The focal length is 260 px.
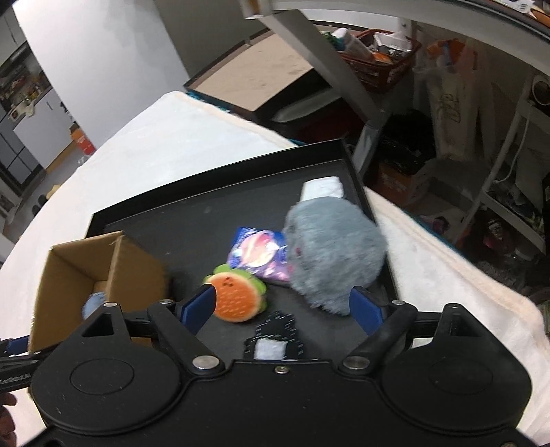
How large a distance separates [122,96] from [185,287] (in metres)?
1.546

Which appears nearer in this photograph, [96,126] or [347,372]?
[347,372]

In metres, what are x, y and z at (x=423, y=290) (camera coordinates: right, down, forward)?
(0.136, 0.061, 0.214)

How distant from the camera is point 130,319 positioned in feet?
0.255

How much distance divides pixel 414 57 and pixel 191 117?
0.503 meters

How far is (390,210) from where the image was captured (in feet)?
0.874

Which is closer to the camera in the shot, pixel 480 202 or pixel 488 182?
pixel 488 182

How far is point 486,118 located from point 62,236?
36.66 inches

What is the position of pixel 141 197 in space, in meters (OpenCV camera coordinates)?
(-0.209, -0.043, 0.341)

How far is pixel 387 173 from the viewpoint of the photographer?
659mm

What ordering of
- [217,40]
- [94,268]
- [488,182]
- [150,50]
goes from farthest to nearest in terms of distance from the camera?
[150,50] > [217,40] > [488,182] > [94,268]

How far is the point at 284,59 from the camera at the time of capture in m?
0.553

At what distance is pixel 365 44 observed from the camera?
48.3 cm

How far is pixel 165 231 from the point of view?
1.083 feet

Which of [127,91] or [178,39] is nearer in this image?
[178,39]

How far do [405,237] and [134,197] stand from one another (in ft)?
1.202

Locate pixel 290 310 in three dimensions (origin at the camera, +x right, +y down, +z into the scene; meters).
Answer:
(0.009, 0.081, 0.239)

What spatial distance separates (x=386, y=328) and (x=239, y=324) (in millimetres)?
197

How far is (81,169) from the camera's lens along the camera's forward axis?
1.874ft

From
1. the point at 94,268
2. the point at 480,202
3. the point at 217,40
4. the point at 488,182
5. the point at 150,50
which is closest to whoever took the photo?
the point at 94,268

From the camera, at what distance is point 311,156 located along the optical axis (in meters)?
0.316

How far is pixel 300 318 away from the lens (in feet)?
0.764

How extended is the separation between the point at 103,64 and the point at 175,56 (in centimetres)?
47.5
